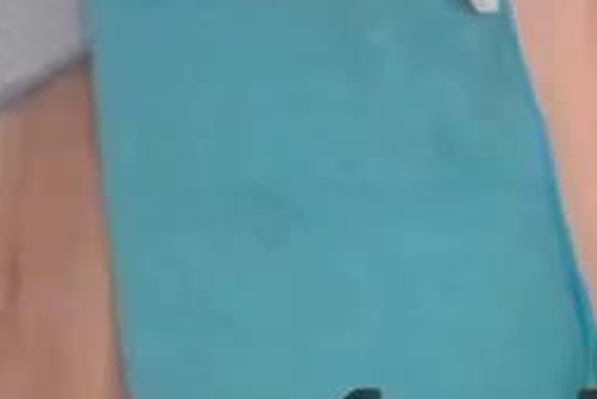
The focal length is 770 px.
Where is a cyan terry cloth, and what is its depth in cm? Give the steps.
Pixel: (343, 244)
Edge pixels: (111, 232), (552, 183)
Span in the image = sqrt((552 - 111)^2 + (232 - 183)^2) = 444 px
Physical span ≈ 19.7 cm
Depth = focal length * physical span / span in the image = 770 * 19.7 / 444 = 34.2 cm
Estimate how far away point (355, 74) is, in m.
0.348
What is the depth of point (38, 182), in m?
0.298
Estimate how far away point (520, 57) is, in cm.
37.8
